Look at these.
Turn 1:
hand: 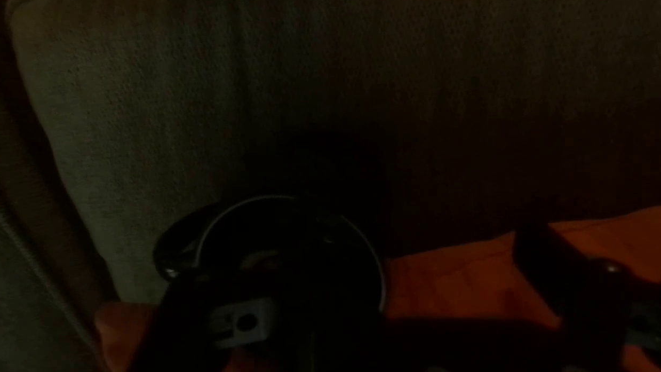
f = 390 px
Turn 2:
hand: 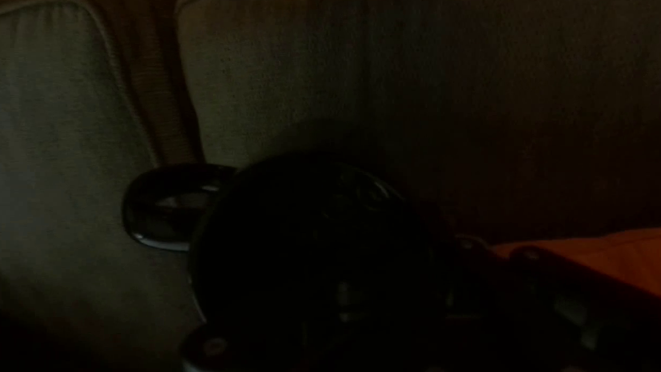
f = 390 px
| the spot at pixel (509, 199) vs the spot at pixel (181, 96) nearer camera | the spot at pixel (509, 199) |
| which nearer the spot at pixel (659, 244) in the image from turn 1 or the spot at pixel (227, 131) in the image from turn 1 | the spot at pixel (659, 244) in the image from turn 1 |
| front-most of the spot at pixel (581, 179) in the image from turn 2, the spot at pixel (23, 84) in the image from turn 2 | the spot at pixel (581, 179) in the image from turn 2 |
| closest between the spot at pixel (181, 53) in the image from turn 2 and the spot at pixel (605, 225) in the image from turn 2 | the spot at pixel (605, 225) in the image from turn 2 |
